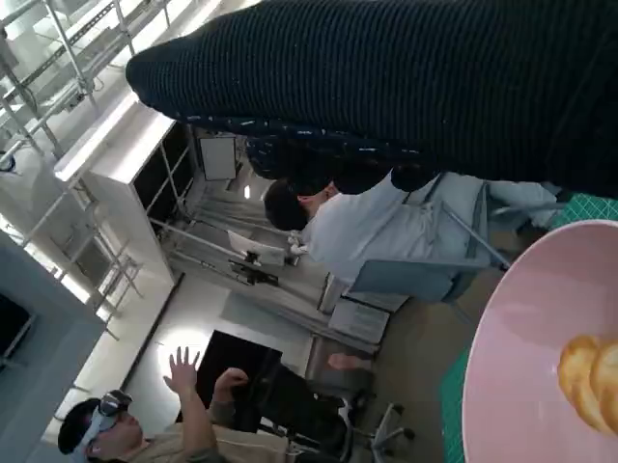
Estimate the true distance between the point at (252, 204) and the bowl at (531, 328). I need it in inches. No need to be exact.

Roughly 204 inches.

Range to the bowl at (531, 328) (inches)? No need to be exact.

Maybe 12 inches.

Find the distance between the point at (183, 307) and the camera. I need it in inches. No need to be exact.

Somewhere near 179 inches.

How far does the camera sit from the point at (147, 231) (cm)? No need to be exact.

Depth: 360 centimetres.

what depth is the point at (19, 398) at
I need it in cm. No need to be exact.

I'd estimate 285 centimetres.

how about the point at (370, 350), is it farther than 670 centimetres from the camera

No

